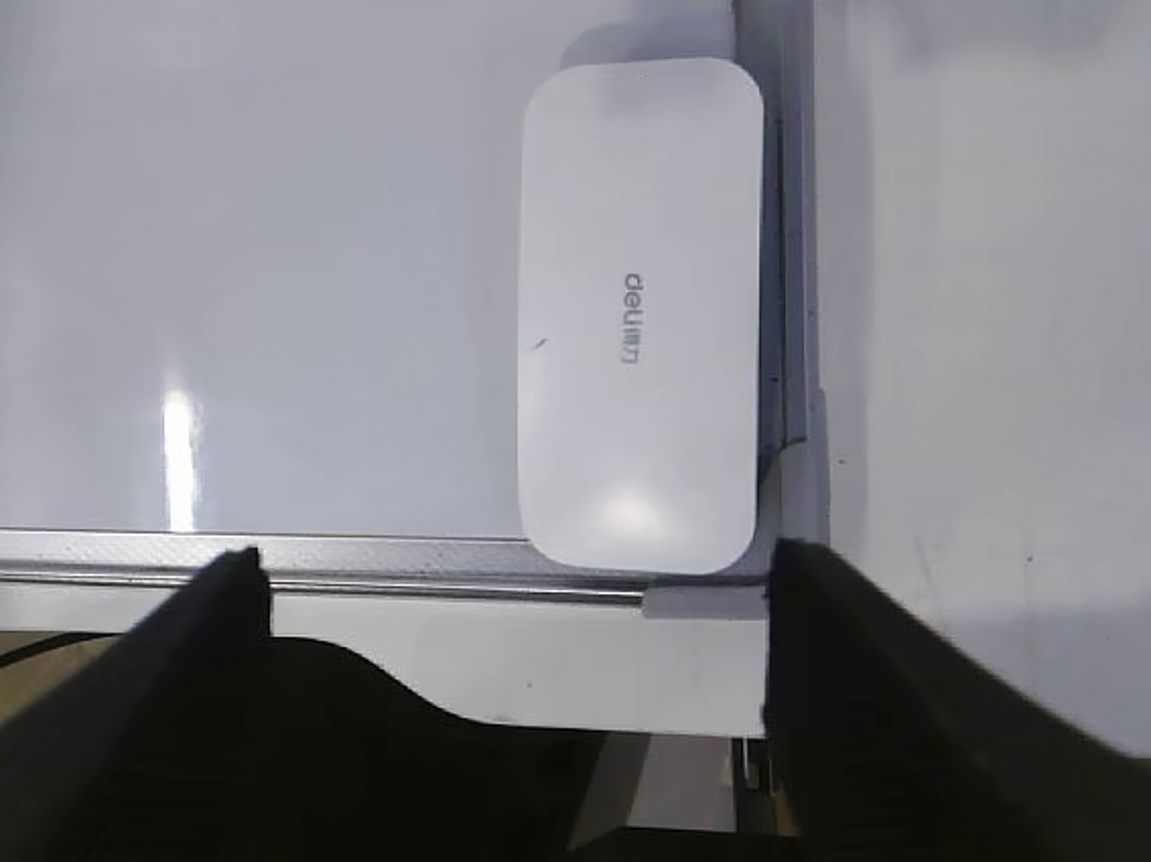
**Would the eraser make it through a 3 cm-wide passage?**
No

